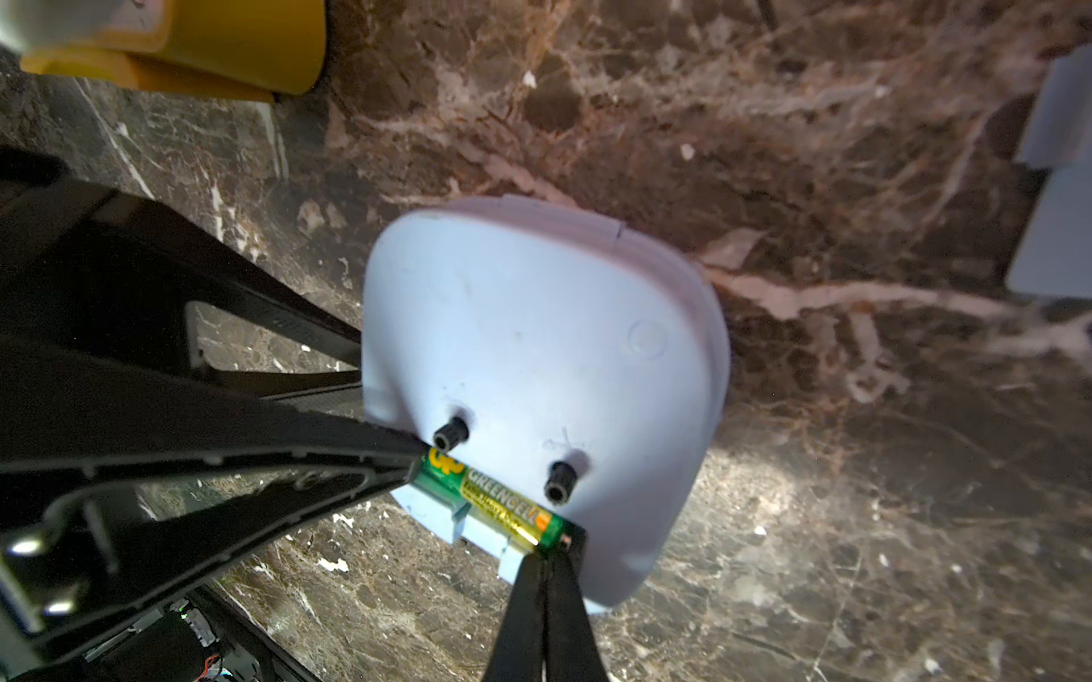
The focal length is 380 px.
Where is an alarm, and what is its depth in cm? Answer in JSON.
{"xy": [530, 331], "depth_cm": 7.5}
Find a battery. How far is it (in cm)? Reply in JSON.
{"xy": [489, 495], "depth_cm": 9.6}
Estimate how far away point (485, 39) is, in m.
0.106
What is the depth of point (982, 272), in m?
0.076
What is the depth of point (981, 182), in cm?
7.3
